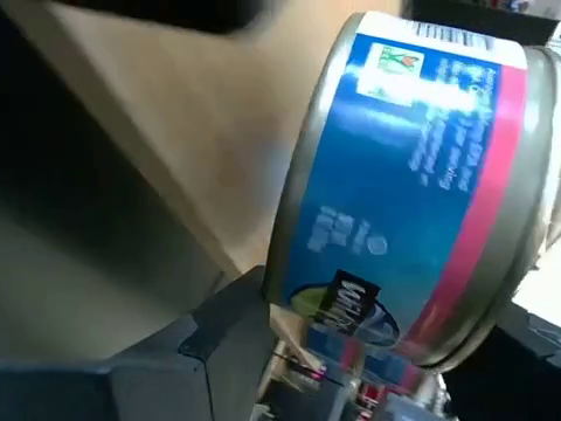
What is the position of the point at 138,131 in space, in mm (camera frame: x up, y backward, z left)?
(17, -86, 31)

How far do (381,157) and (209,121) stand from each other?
0.179ft

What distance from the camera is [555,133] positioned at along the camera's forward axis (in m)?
0.062

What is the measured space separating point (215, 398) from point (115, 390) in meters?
0.030

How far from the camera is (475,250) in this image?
2.50 inches

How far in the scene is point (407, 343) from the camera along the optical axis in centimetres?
7.8

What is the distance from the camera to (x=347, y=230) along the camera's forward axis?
0.230 ft

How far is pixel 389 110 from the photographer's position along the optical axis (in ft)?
0.219

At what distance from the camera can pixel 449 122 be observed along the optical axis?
6.4cm

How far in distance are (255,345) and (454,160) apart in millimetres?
58

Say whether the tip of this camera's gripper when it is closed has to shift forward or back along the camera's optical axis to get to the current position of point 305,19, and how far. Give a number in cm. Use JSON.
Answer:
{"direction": "forward", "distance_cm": 3.0}

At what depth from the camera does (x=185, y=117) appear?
9.5 cm

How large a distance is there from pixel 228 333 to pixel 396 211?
1.46 inches

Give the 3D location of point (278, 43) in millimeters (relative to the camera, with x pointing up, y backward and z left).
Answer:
(55, -125, 0)

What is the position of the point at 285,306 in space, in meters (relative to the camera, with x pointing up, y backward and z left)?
(-0.022, -0.085, -0.001)

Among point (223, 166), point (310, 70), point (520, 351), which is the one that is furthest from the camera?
point (310, 70)

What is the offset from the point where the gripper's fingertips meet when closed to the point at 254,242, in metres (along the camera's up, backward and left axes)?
(0.008, -0.033, 0.029)

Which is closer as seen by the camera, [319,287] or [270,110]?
[319,287]

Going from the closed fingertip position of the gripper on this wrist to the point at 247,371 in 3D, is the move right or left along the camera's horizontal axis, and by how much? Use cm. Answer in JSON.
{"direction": "left", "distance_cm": 2.6}

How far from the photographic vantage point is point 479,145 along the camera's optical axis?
0.063 meters

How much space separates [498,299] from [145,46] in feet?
0.276

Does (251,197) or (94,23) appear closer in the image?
(94,23)

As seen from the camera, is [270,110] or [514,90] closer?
[514,90]

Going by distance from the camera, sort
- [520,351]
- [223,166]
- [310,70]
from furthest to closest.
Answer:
1. [310,70]
2. [223,166]
3. [520,351]

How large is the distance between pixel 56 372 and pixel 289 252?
46 mm

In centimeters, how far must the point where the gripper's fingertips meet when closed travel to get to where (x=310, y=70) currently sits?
8.5

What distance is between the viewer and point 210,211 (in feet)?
0.378
